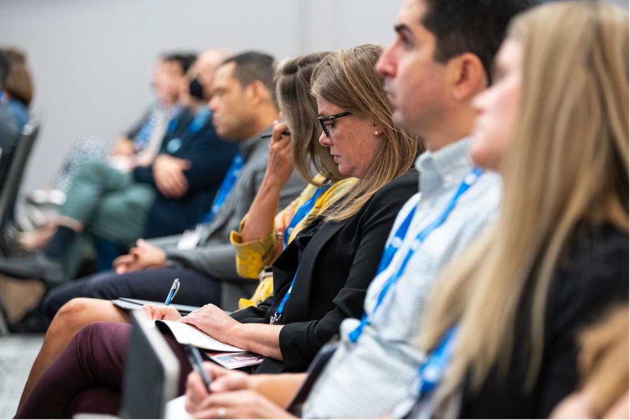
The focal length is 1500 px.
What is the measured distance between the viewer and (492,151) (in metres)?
2.08

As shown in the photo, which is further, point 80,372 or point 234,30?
point 234,30

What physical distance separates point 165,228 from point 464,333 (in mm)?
6203

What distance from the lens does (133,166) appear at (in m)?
9.81

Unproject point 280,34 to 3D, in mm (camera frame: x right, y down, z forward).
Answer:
(-324, -1625, 13957)

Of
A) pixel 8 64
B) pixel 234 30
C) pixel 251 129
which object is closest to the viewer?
pixel 251 129

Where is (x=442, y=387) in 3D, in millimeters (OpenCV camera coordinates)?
(173, 240, 2037)

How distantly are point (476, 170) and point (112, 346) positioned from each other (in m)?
1.34

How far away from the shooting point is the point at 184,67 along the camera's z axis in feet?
40.4

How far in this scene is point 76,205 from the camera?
29.4 ft

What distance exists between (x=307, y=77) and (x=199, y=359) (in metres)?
1.85

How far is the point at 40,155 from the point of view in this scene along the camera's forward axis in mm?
16005

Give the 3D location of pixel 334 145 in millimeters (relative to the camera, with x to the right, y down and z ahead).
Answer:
(49, -161, 3756)

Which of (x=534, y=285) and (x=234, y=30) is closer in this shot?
(x=534, y=285)

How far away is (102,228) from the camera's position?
9.03 meters

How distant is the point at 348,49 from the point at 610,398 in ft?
6.49

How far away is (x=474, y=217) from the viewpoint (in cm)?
228

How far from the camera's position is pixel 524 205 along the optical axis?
1.96m

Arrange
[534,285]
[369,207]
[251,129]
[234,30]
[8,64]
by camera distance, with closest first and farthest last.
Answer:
[534,285], [369,207], [251,129], [8,64], [234,30]

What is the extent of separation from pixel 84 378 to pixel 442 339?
1536 millimetres

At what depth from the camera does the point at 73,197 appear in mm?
9000

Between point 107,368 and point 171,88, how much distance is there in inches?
347

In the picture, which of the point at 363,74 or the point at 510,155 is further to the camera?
the point at 363,74
